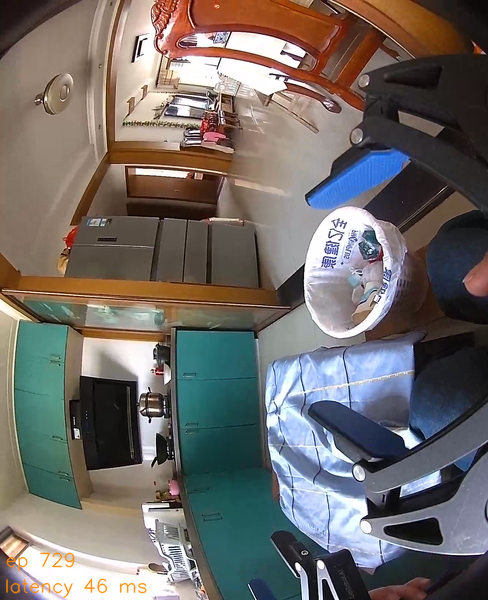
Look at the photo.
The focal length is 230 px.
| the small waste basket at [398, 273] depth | 35.2 cm |
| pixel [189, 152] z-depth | 353.8 cm |
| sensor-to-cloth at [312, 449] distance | 46.9 cm |
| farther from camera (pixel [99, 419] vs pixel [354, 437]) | Pixel [99, 419] |
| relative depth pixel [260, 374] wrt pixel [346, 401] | 164.0 cm |
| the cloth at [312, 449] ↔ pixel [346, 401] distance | 18.3 cm |
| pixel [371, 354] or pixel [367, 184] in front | Pixel [367, 184] |
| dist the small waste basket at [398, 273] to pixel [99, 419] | 235.8 cm |
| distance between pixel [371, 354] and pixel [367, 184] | 34.6 cm |
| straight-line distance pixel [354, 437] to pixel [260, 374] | 205.2 cm |
